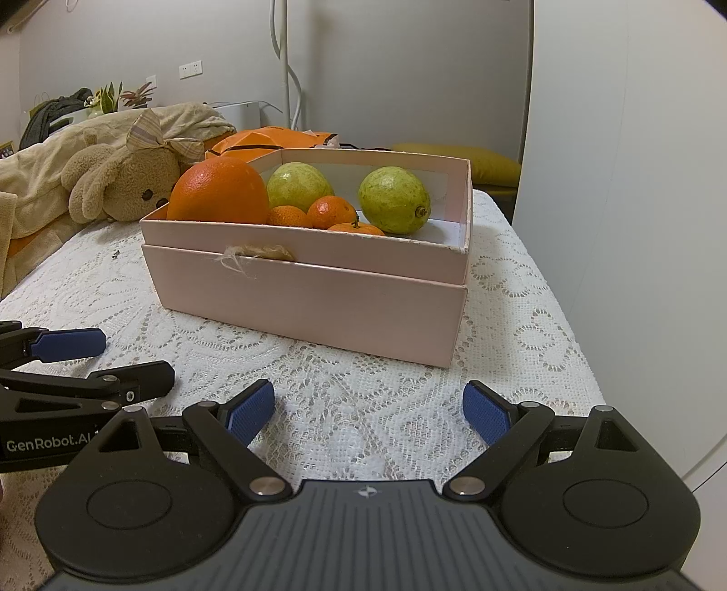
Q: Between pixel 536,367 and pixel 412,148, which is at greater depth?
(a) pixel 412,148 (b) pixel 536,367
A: (a)
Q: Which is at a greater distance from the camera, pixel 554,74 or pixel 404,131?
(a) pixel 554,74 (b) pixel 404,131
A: (b)
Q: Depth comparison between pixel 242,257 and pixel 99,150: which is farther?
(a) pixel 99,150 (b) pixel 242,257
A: (a)
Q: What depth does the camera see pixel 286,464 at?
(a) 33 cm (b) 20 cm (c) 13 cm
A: (c)
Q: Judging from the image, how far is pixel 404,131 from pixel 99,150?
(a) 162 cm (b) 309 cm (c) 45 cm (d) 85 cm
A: (a)
